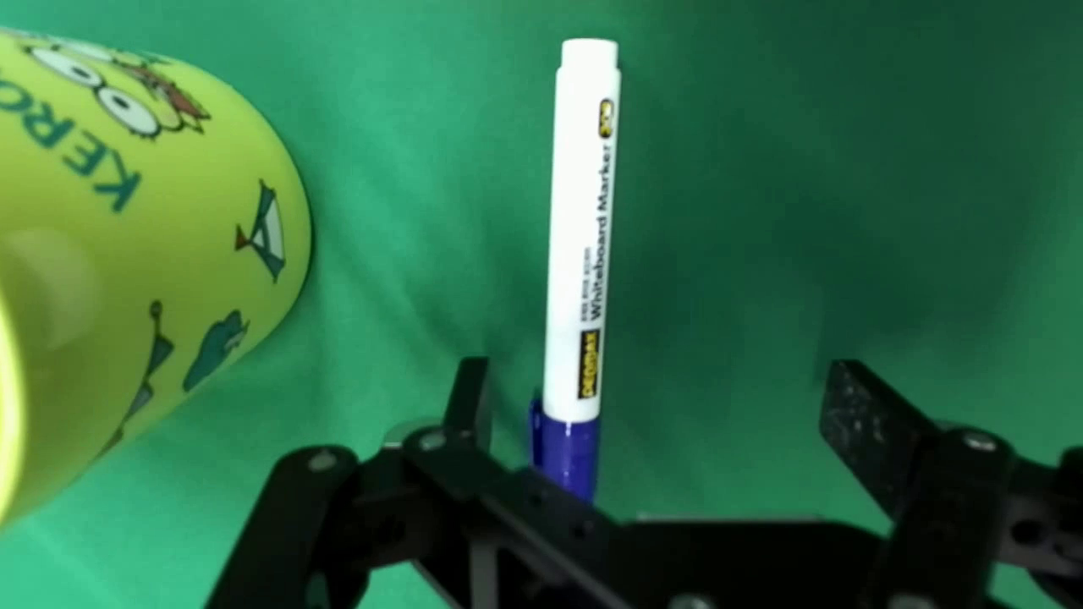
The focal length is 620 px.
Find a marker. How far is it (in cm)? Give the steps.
Position in the image: (565, 413)
Edges: (549, 267), (609, 271)
Size in the image = √((609 - 549)² + (271 - 267)²) = 60 px
Actual size ≈ 1.5 cm
Depth = focal length × actual size / size in the image = 620 × 1.5 / 60 = 15.5 cm
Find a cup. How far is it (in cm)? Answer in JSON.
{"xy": [156, 222], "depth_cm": 10.7}
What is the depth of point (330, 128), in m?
0.16
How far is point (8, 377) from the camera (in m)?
0.08
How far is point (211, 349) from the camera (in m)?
0.13
